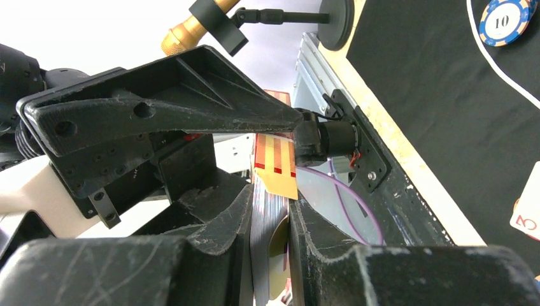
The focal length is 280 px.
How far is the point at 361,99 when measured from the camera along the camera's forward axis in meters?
0.470

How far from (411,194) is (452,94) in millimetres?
141

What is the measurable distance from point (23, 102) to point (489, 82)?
13.98 inches

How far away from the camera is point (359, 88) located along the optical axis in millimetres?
470

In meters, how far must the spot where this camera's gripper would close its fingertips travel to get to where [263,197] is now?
0.024

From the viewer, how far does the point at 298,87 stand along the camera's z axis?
70.7cm

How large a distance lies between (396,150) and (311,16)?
284 millimetres

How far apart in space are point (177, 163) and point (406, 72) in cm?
31.7

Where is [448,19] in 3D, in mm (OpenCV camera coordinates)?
(190, -150, 300)

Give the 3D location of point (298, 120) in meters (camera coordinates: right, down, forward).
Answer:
(0.013, -0.020, 0.152)

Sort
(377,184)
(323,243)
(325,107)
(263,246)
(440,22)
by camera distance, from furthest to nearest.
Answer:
1. (325,107)
2. (377,184)
3. (440,22)
4. (263,246)
5. (323,243)

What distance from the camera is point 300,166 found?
44.3 cm

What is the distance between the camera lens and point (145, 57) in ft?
1.900

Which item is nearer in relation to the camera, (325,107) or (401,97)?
(401,97)

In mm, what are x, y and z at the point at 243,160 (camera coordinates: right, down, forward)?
(-50, 7, 438)

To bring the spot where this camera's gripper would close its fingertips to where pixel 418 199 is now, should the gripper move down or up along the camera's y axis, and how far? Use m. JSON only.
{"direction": "down", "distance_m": 0.030}

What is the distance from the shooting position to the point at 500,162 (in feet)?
0.868

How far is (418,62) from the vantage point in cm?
34.5

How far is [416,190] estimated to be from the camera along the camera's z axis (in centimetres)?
37.0

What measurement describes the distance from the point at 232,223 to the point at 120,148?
0.105 meters

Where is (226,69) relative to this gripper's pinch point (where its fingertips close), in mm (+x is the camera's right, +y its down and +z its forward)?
(-28, -80, 22)

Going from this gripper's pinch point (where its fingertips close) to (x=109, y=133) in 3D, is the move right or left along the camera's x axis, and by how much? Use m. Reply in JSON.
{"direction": "left", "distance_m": 0.077}

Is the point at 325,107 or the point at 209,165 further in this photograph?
the point at 325,107

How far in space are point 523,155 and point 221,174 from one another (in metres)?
0.268

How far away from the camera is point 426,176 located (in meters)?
0.352

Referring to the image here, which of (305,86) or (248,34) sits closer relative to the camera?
(248,34)

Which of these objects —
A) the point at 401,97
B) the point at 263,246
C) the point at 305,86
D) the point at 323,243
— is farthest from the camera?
the point at 305,86
